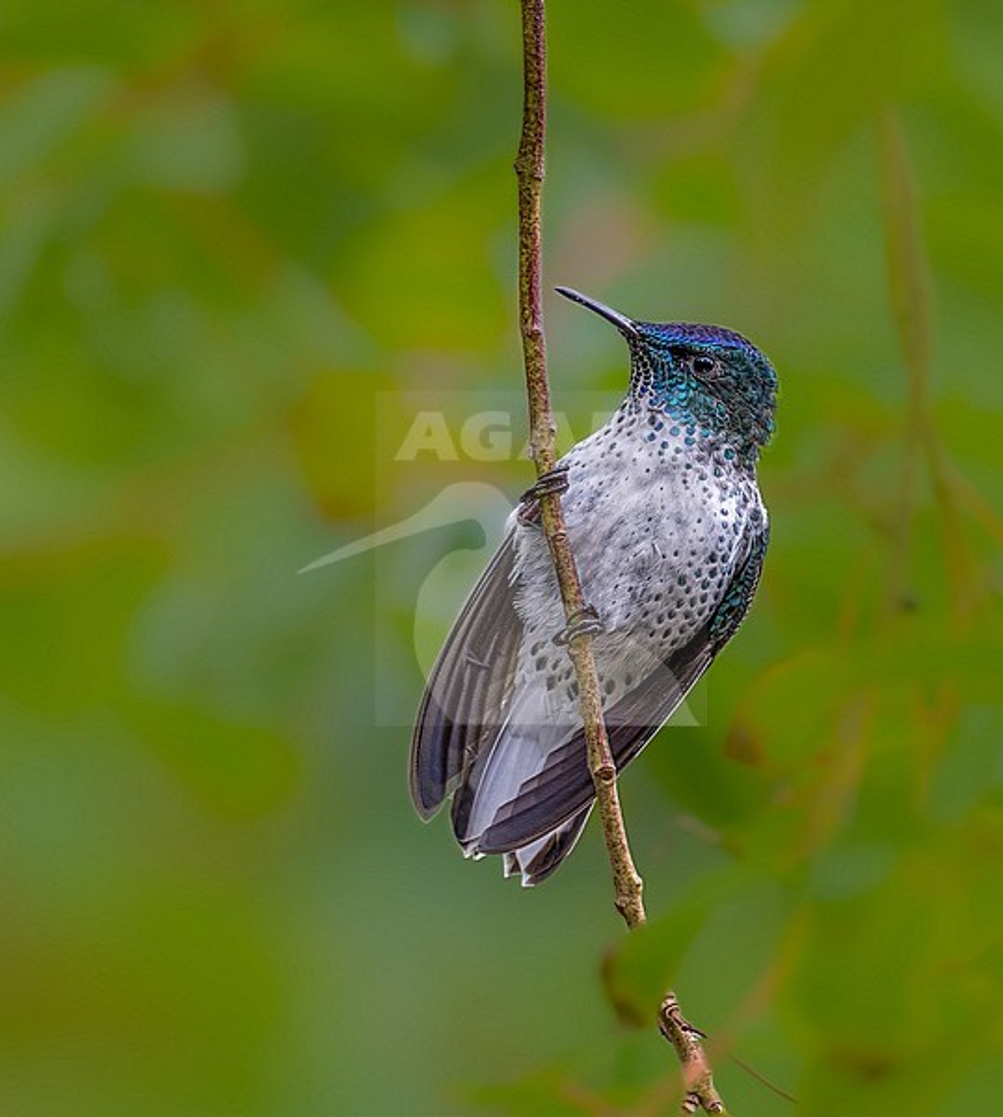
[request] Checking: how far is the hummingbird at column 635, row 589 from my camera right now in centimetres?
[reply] Approximately 36.4 centimeters
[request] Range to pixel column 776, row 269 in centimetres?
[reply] Approximately 35.7 centimeters
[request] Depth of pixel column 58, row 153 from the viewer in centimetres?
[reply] Approximately 32.6 centimeters
